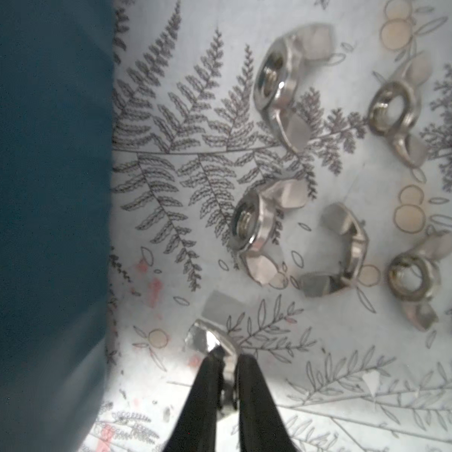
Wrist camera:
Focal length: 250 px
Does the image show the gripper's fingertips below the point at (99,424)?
No.
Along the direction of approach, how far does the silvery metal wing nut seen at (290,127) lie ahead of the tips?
Approximately 0.027 m.
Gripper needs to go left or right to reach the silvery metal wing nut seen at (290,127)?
Right.
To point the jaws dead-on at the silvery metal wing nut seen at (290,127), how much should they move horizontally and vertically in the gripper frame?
Right by 0.020 m, up by 0.077 m.
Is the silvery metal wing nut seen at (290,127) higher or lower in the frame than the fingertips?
Higher.
